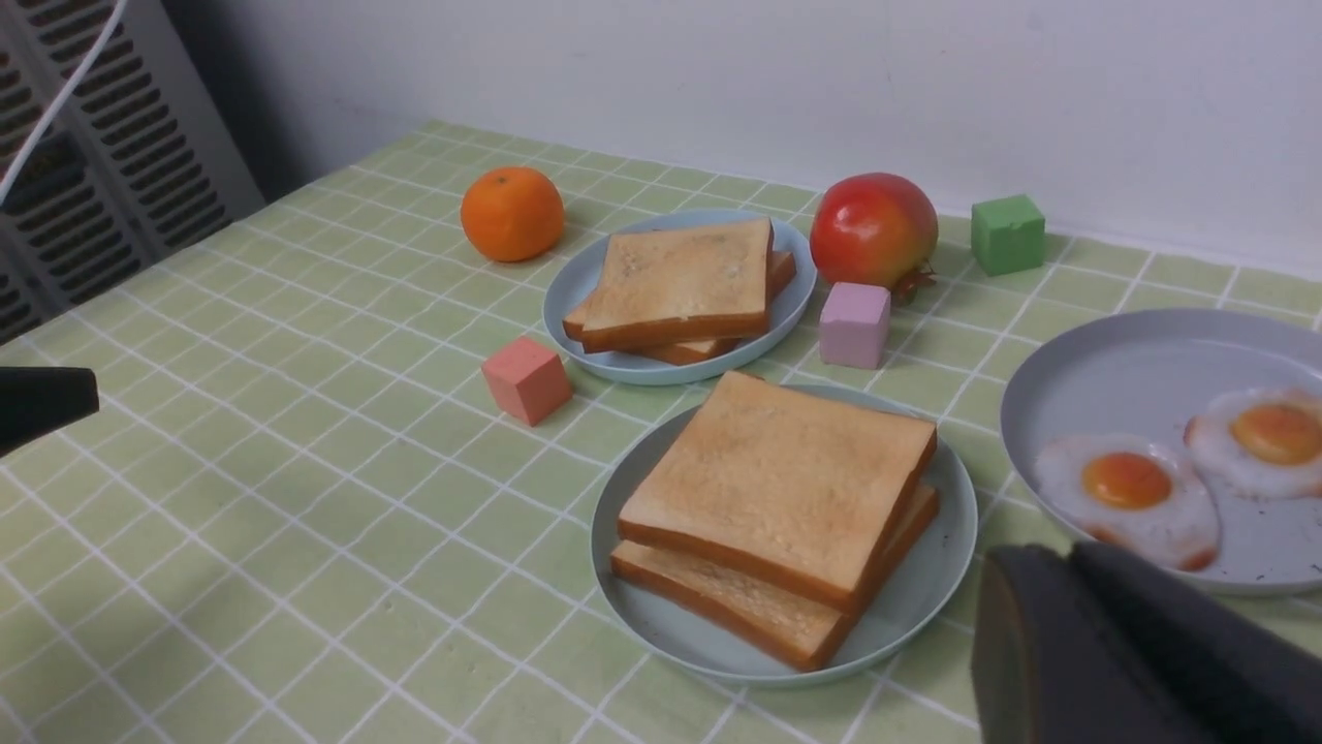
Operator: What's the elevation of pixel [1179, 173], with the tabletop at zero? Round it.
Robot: Approx. 5 cm.
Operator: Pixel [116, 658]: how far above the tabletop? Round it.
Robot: Approx. 0 cm.
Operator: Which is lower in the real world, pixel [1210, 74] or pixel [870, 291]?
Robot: Pixel [870, 291].
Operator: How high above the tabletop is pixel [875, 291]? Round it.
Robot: Approx. 3 cm.
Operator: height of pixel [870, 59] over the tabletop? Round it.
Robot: Approx. 10 cm.
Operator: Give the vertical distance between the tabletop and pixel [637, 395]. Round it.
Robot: Approx. 0 cm.
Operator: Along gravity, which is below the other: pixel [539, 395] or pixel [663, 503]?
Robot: Pixel [539, 395].
